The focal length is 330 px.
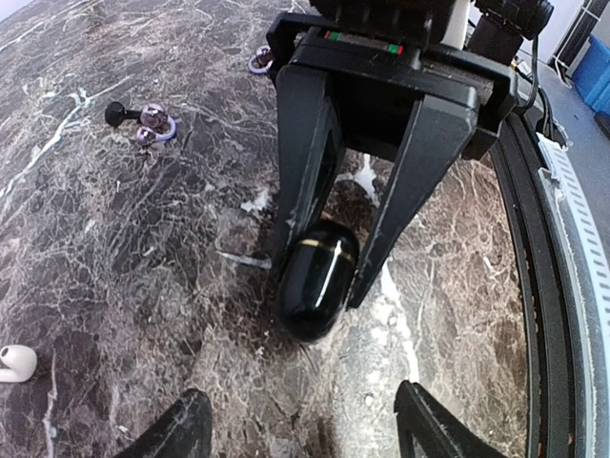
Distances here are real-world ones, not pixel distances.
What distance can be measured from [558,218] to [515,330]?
0.124m

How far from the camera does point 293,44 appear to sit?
0.397 ft

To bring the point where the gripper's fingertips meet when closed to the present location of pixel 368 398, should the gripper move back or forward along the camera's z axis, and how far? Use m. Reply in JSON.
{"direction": "forward", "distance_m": 0.037}

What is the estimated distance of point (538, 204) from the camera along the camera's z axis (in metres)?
0.219

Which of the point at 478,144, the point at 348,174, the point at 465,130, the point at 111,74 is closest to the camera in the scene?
the point at 465,130

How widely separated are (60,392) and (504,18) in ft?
1.604

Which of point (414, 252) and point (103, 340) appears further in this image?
point (414, 252)

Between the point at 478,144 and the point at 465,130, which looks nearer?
the point at 465,130

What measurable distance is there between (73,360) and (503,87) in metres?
0.209

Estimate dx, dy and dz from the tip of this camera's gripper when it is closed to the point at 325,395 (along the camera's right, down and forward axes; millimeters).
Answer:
(10, 16, 35)

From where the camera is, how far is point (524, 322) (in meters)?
0.160

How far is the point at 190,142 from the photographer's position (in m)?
0.194

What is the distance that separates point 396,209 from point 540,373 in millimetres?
150

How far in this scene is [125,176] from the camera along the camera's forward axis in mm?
172

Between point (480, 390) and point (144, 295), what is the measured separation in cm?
17.3

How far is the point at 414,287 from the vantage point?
162 mm

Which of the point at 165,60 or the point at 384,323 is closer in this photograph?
the point at 384,323

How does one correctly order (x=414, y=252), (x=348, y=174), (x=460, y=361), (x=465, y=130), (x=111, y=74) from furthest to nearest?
(x=111, y=74)
(x=348, y=174)
(x=414, y=252)
(x=460, y=361)
(x=465, y=130)

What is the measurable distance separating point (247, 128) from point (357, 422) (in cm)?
18.2

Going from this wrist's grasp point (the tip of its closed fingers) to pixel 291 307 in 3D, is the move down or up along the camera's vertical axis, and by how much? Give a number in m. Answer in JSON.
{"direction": "up", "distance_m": 0.030}

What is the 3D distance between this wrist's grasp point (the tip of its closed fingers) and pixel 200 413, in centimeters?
3.3

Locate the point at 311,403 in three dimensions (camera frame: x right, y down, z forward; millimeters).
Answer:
(6, 73, 125)

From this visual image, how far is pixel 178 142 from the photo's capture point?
0.192 metres

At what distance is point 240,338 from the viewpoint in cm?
13.6

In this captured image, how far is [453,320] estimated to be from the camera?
155mm

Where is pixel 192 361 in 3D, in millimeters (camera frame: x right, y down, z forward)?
(-45, 55, 127)

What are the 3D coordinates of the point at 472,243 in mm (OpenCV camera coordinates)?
(110, 8, 185)
